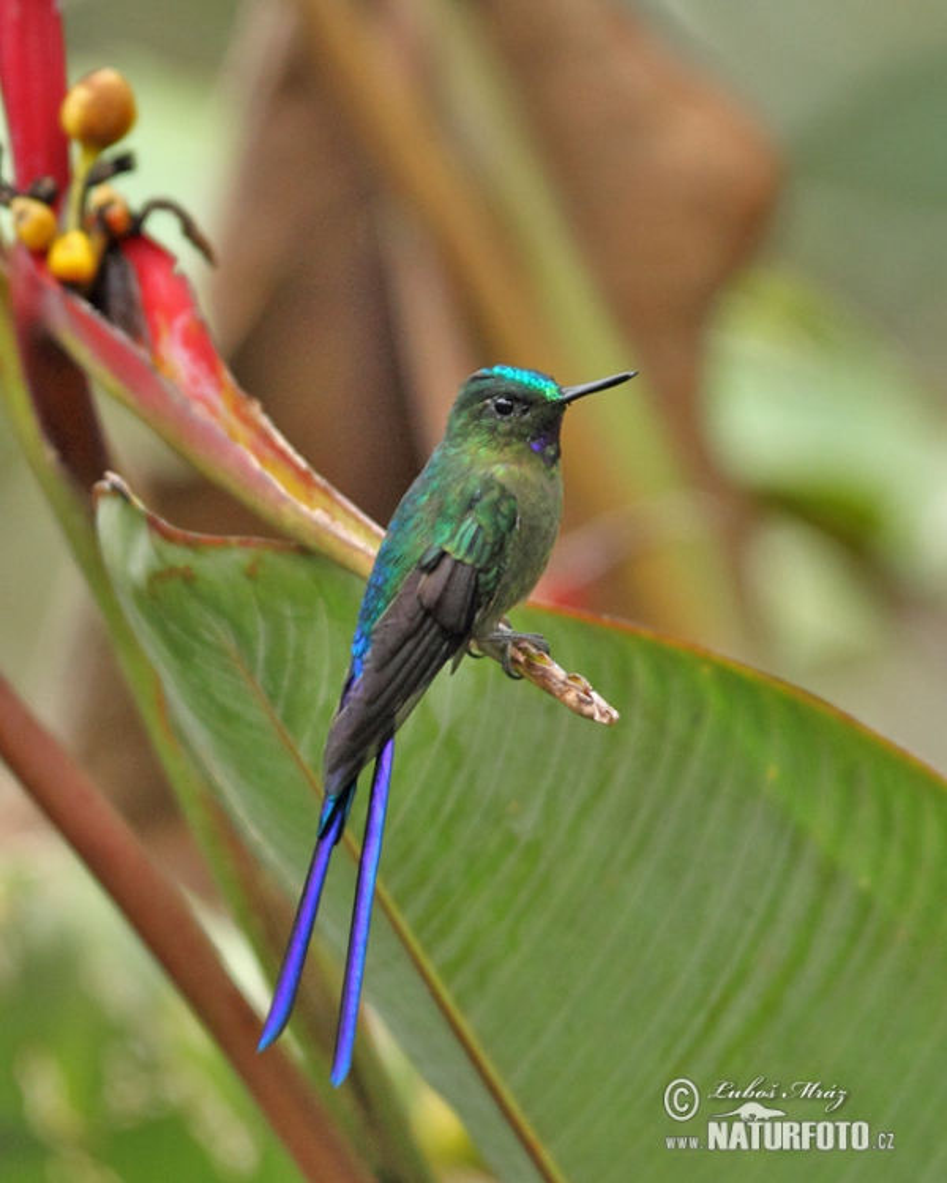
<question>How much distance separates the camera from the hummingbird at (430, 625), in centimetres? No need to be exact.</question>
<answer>Somewhere near 43 centimetres.</answer>
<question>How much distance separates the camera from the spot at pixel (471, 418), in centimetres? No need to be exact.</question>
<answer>Somewhere near 48 centimetres.</answer>
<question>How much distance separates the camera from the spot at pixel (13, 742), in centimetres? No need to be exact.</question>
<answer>Somewhere near 49 centimetres.</answer>
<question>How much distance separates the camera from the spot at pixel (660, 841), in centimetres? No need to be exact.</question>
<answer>Somewhere near 50 centimetres.</answer>
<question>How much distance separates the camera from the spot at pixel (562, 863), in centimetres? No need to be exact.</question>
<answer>Somewhere near 50 centimetres.</answer>
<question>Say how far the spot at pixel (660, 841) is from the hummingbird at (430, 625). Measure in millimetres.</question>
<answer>About 93 millimetres, straight-line.</answer>
